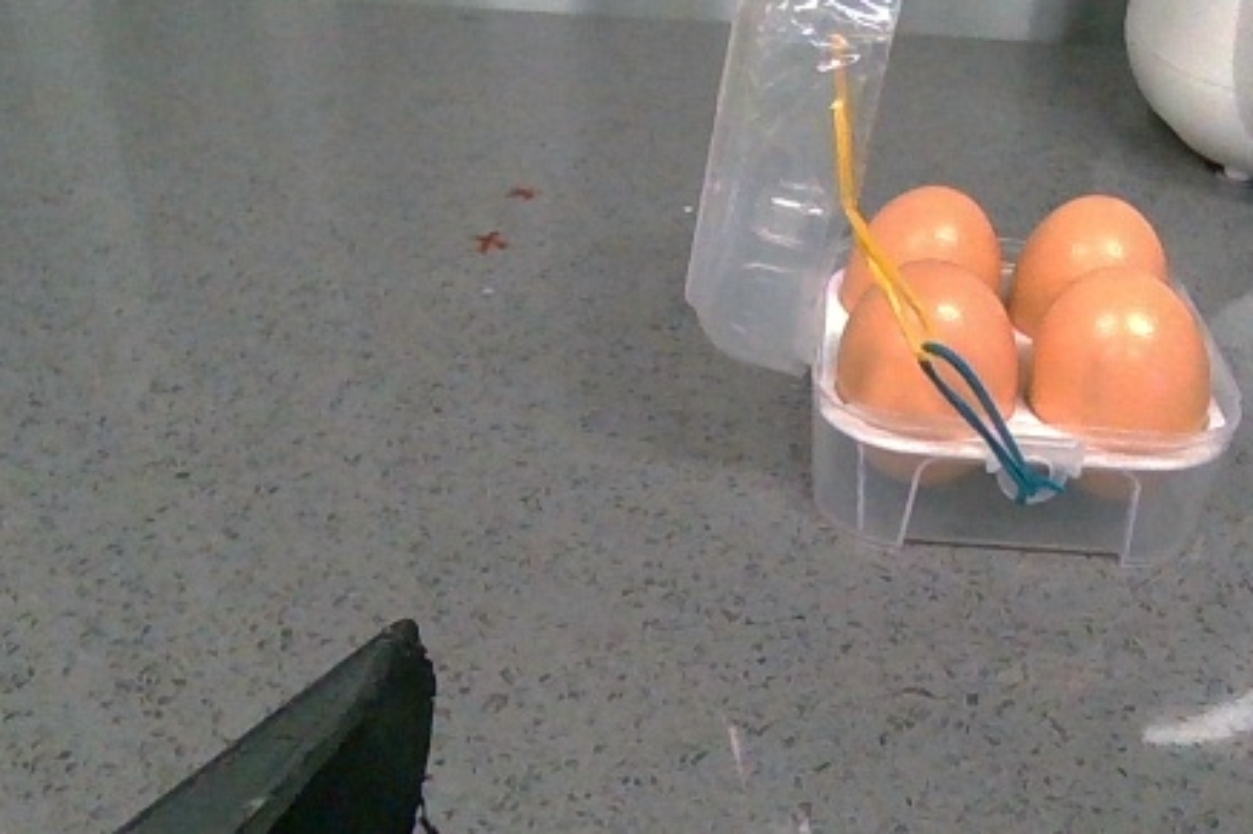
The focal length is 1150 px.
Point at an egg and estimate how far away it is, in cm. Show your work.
Position in the image: (1093, 233)
Endpoints: (1013, 285), (1150, 225)
Span in pixels = sqrt((1150 - 1013)^2 + (285 - 225)^2) = 150 px
Real span: about 3.8 cm
Depth = focal length * real span / span in pixels = 1150 * 3.8 / 150 = 29.1 cm
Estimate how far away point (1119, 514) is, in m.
0.26
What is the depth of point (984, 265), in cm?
29.6
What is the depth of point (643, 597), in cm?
25.3
